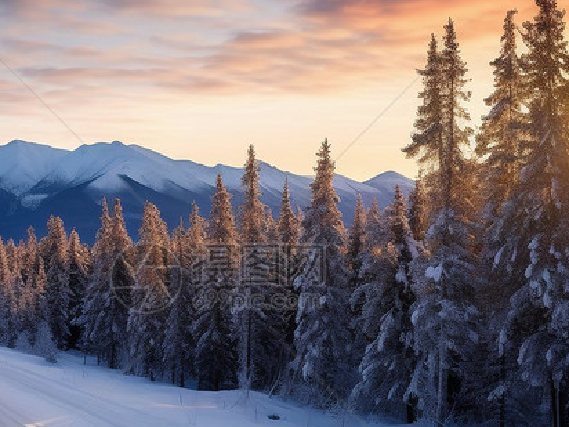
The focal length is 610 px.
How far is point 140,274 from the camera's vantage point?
160ft

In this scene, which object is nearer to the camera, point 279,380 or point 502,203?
point 502,203

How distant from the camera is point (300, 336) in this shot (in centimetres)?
3465

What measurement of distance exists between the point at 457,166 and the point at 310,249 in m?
10.8

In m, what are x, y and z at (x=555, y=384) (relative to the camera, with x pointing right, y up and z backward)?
(9.61, -6.19, -22.57)

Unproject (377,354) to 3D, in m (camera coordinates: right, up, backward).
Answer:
(4.49, -6.95, -30.13)

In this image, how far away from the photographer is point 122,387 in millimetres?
30349

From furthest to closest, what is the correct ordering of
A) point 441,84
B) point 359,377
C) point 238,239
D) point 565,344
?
point 238,239 → point 359,377 → point 441,84 → point 565,344

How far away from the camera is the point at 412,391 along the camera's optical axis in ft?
85.5

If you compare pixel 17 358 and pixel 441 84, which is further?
pixel 17 358

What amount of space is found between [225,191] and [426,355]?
21978 mm

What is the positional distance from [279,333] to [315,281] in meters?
10.6

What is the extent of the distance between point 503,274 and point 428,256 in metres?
2.90

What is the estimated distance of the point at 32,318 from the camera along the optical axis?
70167 millimetres

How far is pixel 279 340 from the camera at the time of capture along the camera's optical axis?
4361cm

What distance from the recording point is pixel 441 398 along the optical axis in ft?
81.2

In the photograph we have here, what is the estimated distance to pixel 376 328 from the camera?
103ft

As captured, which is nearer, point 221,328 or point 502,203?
point 502,203

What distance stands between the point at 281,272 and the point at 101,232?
876 inches

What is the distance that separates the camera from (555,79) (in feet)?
81.2

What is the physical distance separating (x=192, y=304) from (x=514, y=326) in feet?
90.7

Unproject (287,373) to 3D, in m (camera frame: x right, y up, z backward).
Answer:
(0.18, -10.16, -38.16)

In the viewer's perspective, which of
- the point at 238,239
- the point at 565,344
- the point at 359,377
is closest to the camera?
the point at 565,344
